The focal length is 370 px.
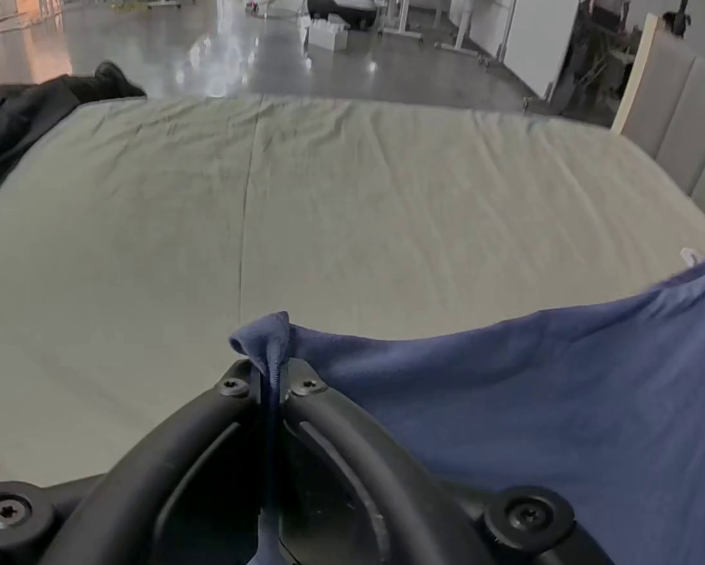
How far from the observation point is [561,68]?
209.1cm

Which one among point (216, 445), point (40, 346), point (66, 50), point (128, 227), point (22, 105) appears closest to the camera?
point (216, 445)

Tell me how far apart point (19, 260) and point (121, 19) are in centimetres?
472.9

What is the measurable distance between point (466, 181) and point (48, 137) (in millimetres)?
772

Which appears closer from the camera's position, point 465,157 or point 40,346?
point 40,346

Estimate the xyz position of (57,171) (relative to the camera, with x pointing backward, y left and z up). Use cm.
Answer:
(-42.7, 45.8, 15.6)

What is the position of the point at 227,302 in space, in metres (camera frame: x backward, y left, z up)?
(-0.357, 0.124, -0.022)

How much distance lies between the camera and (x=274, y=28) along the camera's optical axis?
2.945 m

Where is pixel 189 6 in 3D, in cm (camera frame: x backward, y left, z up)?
(-344.9, 197.9, 351.7)

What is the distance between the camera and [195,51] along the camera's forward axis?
2.321 m

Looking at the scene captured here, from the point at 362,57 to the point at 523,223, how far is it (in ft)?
8.406

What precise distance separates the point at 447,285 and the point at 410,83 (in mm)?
2286

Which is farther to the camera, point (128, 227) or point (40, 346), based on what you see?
point (128, 227)

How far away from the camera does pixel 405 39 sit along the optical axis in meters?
3.129

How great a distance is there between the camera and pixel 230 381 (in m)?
0.095

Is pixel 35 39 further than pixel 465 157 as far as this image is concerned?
Yes

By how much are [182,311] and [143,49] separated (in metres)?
3.196

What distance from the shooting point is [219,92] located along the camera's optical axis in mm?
1839

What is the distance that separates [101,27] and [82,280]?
4.552m

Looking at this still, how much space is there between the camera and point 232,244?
407 mm

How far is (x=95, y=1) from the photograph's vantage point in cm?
363.0

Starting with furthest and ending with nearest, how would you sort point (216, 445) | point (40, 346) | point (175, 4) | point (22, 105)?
point (175, 4) > point (22, 105) > point (40, 346) > point (216, 445)

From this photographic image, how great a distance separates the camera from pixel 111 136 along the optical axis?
0.515 meters
